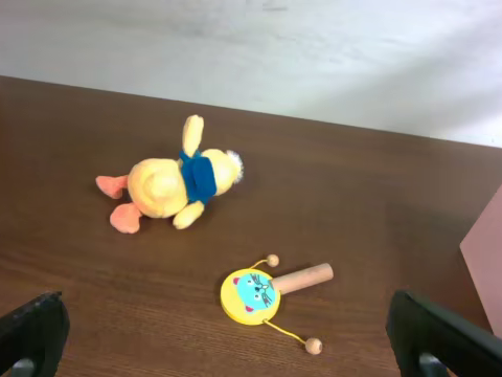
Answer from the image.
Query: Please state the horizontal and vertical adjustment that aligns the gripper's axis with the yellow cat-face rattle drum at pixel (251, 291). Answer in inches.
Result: right by 0.7 in and down by 5.1 in
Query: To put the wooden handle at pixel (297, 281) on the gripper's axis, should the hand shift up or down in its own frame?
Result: down
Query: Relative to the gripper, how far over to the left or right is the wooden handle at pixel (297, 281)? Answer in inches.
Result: right by 2.3 in
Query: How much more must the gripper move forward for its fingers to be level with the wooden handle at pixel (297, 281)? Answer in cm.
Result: 15.9 cm
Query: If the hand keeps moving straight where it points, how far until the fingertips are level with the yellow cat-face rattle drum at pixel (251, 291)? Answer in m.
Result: 0.146 m
